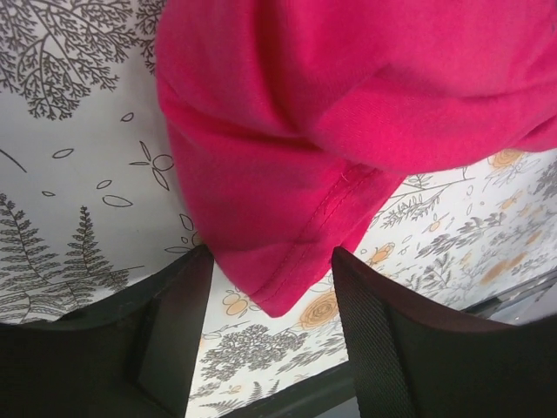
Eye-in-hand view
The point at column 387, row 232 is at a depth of 21.5 centimetres.
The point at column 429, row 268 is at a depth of 28.5 centimetres.
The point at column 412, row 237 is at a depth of 23.4 centimetres.
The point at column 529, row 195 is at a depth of 29.1 centimetres.
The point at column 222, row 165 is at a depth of 10.1 centimetres.
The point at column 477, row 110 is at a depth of 11.5 centimetres.
